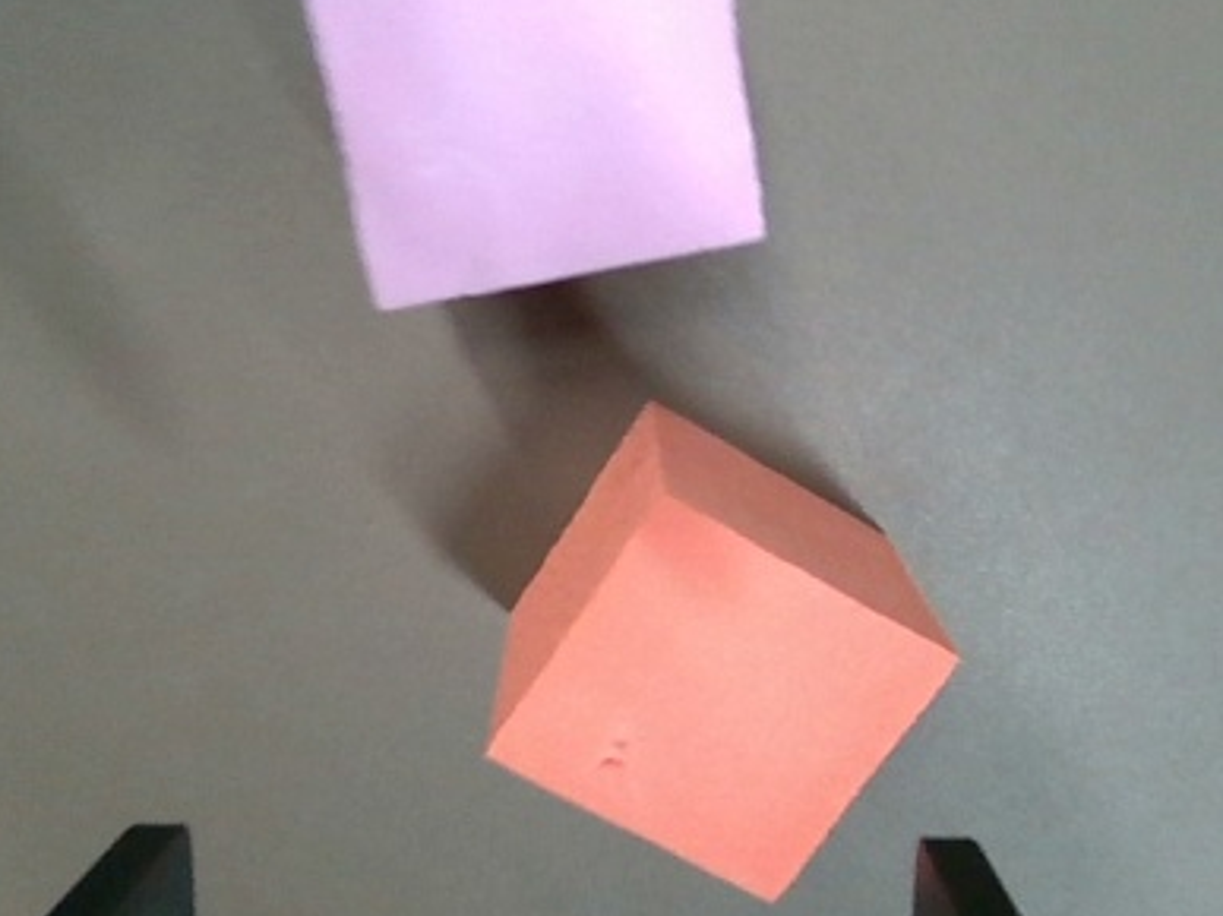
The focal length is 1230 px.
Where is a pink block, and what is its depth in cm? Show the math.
Location: (519, 26)
Endpoints: (334, 113), (734, 35)
Apparent size = sqrt((734 - 334)^2 + (113 - 35)^2) = 408 px
Actual size ≈ 6.0 cm
Distance from the camera = focal length * actual size / apparent size = 1230 * 6.0 / 408 = 18.1 cm
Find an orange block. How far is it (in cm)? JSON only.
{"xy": [725, 652], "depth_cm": 20.1}
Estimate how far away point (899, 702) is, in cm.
20.4
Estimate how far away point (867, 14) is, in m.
0.24
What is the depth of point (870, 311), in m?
0.25
